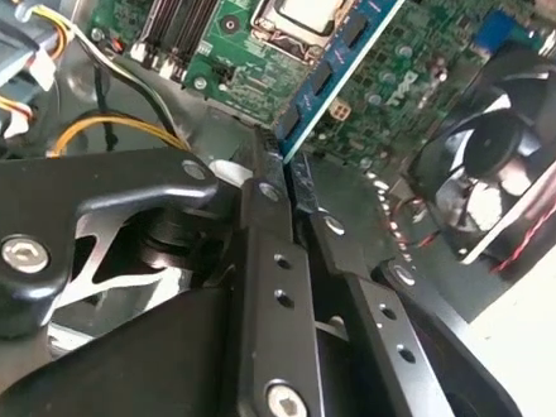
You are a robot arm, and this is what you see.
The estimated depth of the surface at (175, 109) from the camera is 34.7 centimetres.
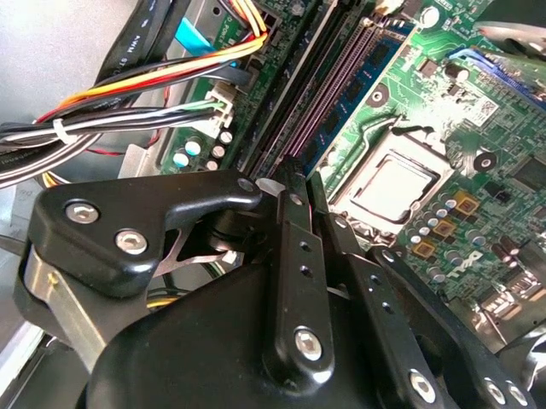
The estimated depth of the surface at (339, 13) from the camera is 14.1 centimetres.
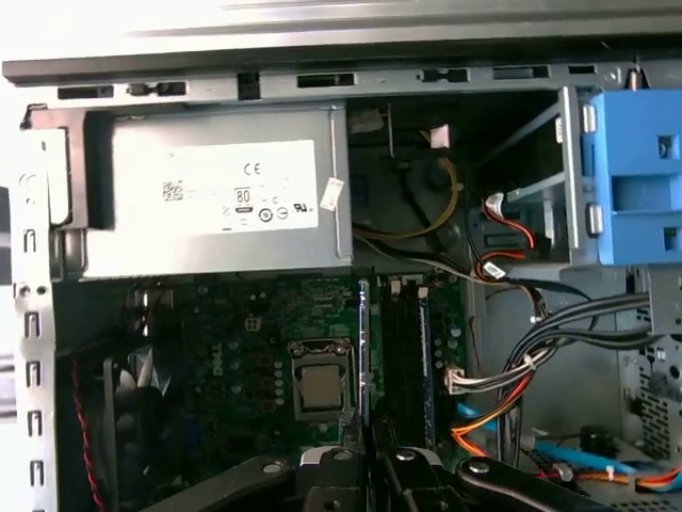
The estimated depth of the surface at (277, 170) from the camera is 20.4 centimetres.
